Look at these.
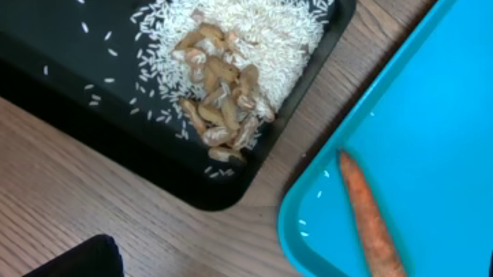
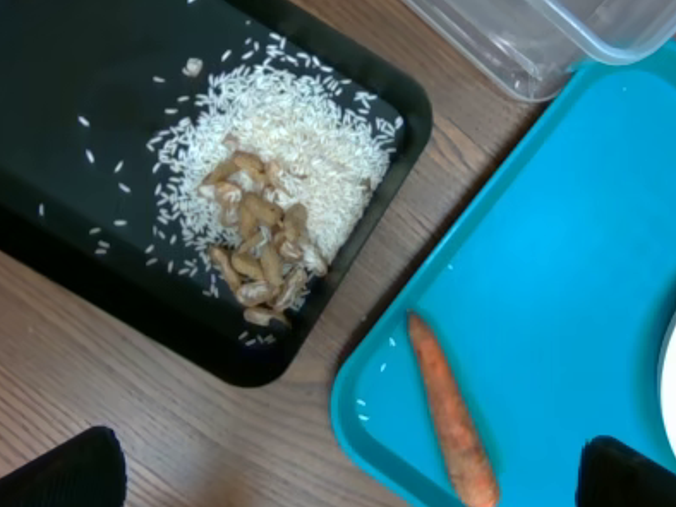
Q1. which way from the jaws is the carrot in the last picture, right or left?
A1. right

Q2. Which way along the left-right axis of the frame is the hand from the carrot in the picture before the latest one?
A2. left

